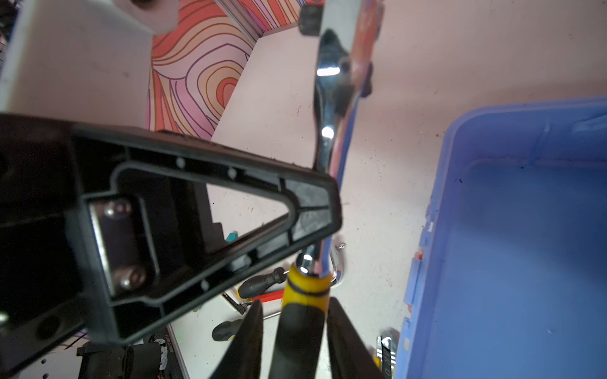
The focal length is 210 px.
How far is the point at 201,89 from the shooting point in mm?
627

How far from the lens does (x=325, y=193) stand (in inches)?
2.41

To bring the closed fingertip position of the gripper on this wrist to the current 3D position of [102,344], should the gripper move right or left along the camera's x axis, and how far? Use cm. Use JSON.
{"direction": "left", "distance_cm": 5.6}

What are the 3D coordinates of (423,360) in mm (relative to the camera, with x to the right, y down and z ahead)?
(116, 141, 186)

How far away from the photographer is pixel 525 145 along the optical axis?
17.4cm

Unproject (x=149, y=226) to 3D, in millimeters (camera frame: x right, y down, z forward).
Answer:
(-46, 11, 69)

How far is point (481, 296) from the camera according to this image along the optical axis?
180 mm

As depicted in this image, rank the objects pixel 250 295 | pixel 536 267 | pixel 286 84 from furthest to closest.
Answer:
pixel 286 84 > pixel 250 295 > pixel 536 267

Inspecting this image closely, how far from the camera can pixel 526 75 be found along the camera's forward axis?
211 millimetres

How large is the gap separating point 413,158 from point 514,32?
6.24 inches

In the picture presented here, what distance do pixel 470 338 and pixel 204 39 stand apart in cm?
77.1

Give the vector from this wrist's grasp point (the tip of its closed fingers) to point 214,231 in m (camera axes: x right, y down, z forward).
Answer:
(-0.035, -0.032, 0.005)

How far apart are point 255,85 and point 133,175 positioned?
550 millimetres

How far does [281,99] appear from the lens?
1.517 feet

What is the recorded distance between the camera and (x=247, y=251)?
0.213 feet

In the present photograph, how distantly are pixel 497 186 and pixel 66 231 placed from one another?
28.9 centimetres

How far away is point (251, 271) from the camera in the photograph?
0.066m

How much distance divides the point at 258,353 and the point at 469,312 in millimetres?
201

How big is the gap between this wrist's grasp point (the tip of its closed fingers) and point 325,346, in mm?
203

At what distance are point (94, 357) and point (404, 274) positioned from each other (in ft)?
1.534

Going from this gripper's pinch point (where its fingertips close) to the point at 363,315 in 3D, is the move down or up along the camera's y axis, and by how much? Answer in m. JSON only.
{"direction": "down", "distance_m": 0.081}

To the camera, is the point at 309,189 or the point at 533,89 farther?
the point at 533,89

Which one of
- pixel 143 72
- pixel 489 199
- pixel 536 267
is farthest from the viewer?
pixel 489 199

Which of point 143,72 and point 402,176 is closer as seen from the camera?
point 143,72

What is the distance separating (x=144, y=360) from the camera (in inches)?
15.12

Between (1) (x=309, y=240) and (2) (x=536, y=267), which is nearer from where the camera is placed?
(1) (x=309, y=240)

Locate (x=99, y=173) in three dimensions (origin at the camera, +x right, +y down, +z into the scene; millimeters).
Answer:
(-55, -4, 60)
